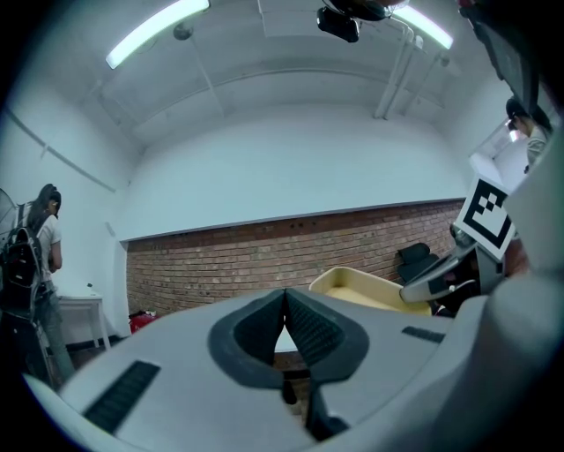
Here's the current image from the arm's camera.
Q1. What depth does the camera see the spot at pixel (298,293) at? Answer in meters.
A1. Roughly 0.095 m.

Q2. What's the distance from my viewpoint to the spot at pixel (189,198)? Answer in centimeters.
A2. Roughly 113.0 cm.

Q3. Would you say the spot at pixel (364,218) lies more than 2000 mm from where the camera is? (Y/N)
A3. N.

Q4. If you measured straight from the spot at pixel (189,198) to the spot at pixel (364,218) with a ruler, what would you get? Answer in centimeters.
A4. Roughly 167.6 cm.

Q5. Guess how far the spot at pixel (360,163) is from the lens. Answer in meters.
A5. Roughly 1.118 m.

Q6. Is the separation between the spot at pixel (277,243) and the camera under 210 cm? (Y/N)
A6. Y.

